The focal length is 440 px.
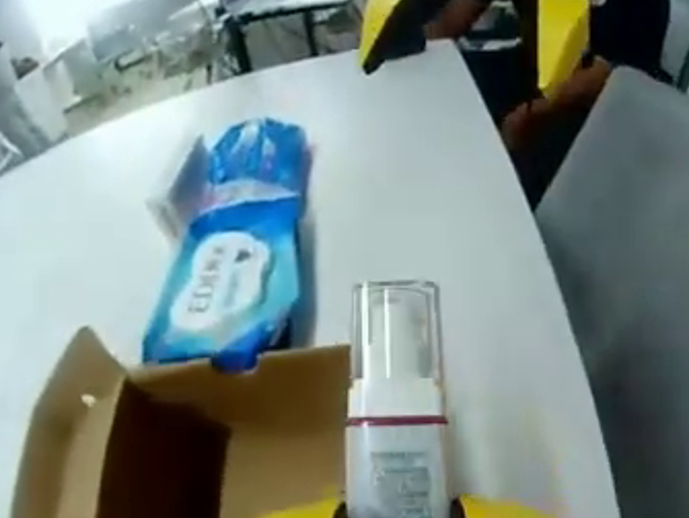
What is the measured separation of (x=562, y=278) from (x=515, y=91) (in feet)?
2.99

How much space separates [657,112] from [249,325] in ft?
1.06

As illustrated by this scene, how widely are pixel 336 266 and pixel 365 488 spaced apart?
275 mm

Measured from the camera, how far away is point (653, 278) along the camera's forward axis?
0.791 feet

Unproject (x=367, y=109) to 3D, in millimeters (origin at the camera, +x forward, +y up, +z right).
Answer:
(560, 201, 26)

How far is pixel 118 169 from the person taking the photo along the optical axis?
2.081 feet

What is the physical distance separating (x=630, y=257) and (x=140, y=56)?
4.78 m

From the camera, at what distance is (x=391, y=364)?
0.12 m

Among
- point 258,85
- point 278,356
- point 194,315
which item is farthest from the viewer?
point 258,85

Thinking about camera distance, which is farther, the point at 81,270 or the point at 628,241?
the point at 81,270

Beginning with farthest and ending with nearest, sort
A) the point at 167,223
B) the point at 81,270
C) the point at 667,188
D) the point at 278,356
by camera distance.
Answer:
the point at 81,270 > the point at 167,223 > the point at 667,188 > the point at 278,356

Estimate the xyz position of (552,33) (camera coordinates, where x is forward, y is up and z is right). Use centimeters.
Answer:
(13.7, 9.0, 7.6)

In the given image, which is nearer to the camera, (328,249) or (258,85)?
(328,249)

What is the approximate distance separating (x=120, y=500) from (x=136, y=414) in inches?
2.07

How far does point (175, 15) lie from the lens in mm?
2052

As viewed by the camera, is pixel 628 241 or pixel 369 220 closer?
pixel 628 241

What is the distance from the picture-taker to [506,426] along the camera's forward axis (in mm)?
243

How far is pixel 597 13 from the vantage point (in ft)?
2.33

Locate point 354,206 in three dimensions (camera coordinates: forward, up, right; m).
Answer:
(0.420, 0.051, 0.009)

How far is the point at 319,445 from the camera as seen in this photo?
25.9 cm

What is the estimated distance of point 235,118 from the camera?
25.17 inches

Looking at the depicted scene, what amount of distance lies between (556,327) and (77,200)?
2.256ft

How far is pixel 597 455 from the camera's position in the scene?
0.21 m
